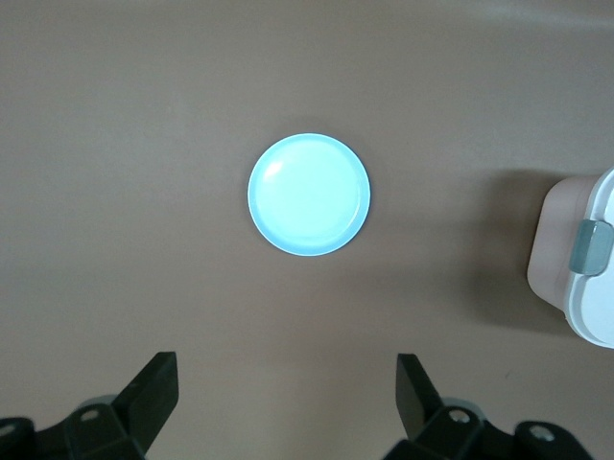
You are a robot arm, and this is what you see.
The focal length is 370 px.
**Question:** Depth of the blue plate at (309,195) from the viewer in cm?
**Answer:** 57.9

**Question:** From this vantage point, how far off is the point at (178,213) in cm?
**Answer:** 58.8

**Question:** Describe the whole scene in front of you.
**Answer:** I'm looking down at a plain, greyish surface with a round, light blue plate near the middle. At the right edge, a white box with a lid and a grey-blue latch is partly in view, casting a shadow to its left. The two black fingers of my gripper show along the bottom.

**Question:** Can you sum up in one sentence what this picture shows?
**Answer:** A round, pale blue plate lies on a plain greyish surface, with part of a white lidded box at the right and my black gripper fingers at the bottom.

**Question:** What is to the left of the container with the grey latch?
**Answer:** A round pale blue plate.

